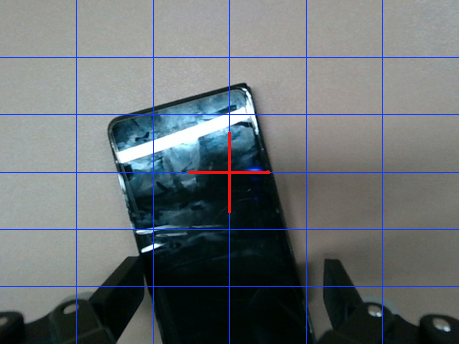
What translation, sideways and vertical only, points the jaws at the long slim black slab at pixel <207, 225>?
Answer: 1.3 centimetres to the left and 2.8 centimetres up
